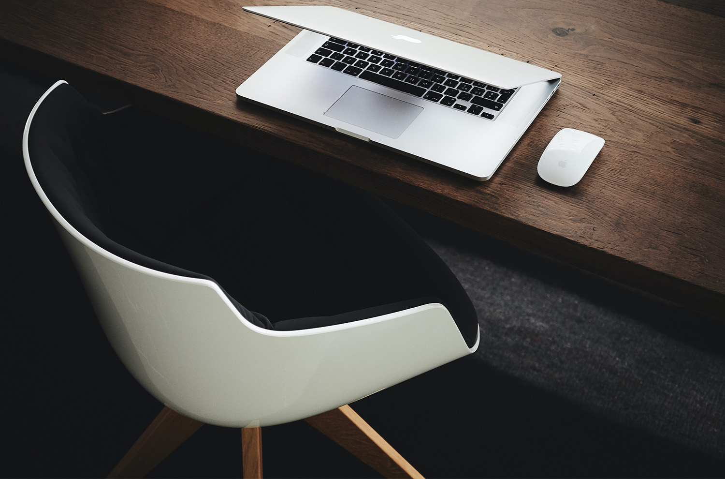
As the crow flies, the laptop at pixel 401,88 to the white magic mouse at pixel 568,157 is 0.25 m.
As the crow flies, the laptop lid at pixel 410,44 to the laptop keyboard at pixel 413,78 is 0.09 m.
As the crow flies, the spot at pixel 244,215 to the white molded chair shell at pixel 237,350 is 0.38 m.
